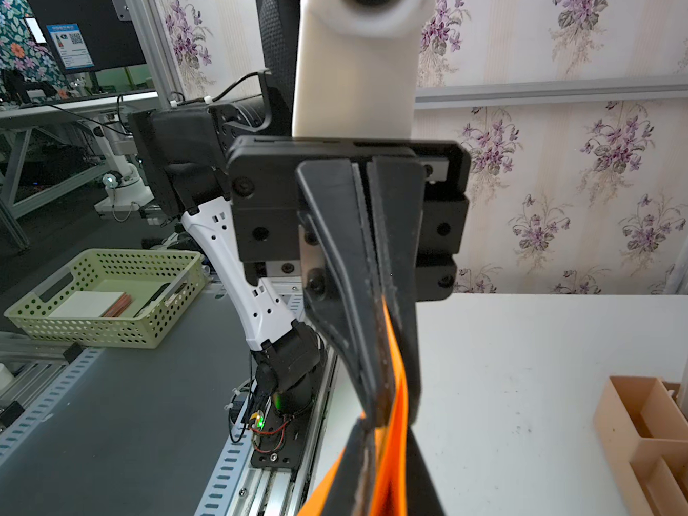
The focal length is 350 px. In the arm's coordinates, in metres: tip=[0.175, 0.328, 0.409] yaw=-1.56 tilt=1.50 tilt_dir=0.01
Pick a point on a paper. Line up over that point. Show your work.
Paper: pixel (390, 492)
Going straight down, the gripper lands at: (376, 440)
Offset right in the picture ≈ 0.003 m
Offset up in the picture ≈ -0.021 m
Picture right, in the arm's axes = (cos(yaw), sin(yaw)) = (cos(-1.56), sin(-1.56)) = (0.011, -1.000)
Picture up, in the arm's axes = (-sin(yaw), cos(yaw)) = (1.000, 0.011)
Move = offset right · picture right + offset up · picture up = 0.003 · (0.011, -1.000) + (-0.021) · (1.000, 0.011) = (-0.021, -0.003) m
Target = tip + move = (0.175, 0.328) + (-0.021, -0.003) = (0.154, 0.325) m
Distance to move = √((-0.021)² + (-0.003)²) = 0.021 m
Lined up already (within 0.02 m)? 0.021 ≥ 0.02, so no
